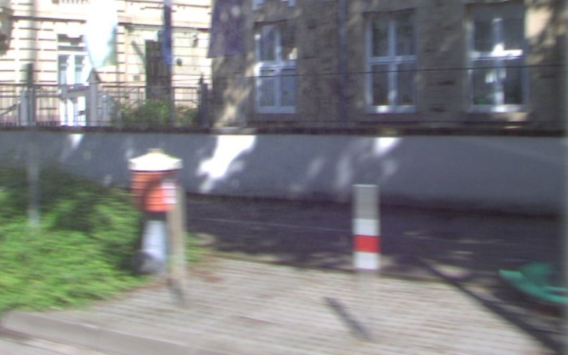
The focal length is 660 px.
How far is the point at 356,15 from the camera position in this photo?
50.1ft

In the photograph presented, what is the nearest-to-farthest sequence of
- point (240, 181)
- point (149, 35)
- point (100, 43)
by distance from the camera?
1. point (240, 181)
2. point (100, 43)
3. point (149, 35)

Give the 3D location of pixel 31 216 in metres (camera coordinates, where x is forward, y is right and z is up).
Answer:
(5.87, -2.22, -0.33)

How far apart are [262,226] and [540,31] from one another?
832 cm

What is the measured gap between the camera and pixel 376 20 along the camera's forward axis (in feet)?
51.5

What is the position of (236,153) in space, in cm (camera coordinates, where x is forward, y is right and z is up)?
(999, -73, 36)

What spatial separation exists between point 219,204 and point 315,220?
1976 mm

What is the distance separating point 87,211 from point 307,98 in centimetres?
1056

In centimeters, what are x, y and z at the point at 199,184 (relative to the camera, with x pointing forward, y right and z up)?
(1039, -132, -10)

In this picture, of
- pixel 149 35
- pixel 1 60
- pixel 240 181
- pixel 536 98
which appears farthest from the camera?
pixel 149 35

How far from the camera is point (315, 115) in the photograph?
16.0m

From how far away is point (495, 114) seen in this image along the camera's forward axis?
13.7m

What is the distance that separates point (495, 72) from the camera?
1396 centimetres

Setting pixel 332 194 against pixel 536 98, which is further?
pixel 536 98

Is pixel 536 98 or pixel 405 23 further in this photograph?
pixel 405 23

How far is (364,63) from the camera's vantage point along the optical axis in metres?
15.3

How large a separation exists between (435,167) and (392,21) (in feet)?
24.5

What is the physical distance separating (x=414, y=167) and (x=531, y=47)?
6371 millimetres

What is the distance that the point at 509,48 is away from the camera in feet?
46.8

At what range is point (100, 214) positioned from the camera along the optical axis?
6.13 meters

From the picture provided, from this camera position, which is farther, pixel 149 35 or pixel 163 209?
pixel 149 35

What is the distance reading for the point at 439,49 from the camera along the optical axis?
1433 centimetres

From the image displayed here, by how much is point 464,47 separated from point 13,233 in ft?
35.7
